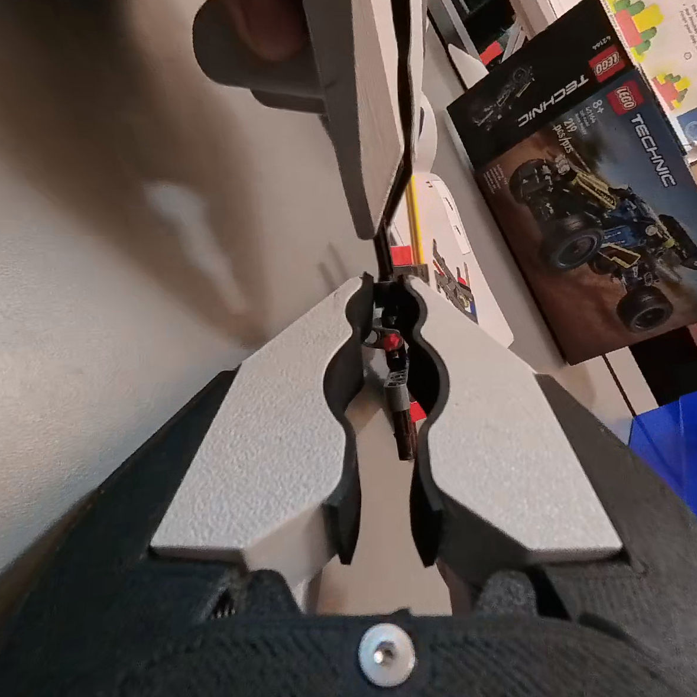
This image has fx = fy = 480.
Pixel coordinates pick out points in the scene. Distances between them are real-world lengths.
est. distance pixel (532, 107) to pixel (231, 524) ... 40.9 centimetres
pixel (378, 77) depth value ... 11.8 centimetres
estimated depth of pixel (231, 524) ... 6.9 centimetres
